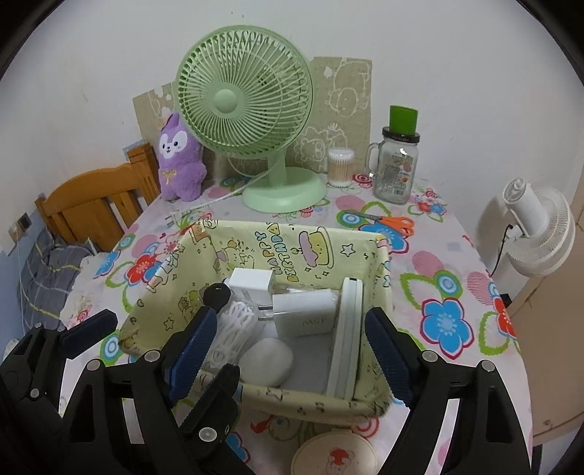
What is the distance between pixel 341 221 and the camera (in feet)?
1.214

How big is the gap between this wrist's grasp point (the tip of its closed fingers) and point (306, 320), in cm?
7.5

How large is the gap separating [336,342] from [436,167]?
54.3 centimetres

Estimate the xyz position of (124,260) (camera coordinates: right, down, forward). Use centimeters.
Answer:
(-31.7, 1.9, 34.4)

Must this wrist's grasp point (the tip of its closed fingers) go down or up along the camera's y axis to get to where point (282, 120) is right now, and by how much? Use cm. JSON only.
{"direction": "up", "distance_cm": 20.9}

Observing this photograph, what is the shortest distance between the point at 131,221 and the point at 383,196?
76.3 cm

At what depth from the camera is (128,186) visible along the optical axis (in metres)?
0.530

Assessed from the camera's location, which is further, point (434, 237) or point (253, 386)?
point (434, 237)

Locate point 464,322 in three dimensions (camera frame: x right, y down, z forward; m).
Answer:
(0.216, 0.090, 0.207)

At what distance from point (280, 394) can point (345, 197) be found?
1.266ft

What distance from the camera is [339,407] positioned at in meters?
0.094

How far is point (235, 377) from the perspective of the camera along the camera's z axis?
0.316ft

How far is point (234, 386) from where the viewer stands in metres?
0.092

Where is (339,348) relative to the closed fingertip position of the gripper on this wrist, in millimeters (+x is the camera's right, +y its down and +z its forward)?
(38, 42, 36)

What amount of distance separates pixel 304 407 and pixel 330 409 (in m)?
0.014

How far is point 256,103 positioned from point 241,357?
0.291 metres

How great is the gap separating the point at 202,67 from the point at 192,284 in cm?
28.3

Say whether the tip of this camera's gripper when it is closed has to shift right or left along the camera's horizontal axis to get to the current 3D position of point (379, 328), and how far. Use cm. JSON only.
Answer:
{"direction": "right", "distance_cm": 4.0}

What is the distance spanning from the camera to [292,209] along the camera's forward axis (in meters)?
0.397

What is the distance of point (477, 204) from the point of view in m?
0.515

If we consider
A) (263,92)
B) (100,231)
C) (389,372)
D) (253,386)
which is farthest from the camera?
(100,231)

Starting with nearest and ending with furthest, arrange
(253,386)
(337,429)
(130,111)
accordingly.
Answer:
(253,386) < (337,429) < (130,111)

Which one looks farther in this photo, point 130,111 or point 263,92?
point 130,111

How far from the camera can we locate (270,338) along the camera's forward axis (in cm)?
20.3

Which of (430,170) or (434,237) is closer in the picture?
(434,237)

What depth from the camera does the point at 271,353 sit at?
19.2 centimetres

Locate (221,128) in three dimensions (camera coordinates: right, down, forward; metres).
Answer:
(-0.097, -0.171, 0.273)
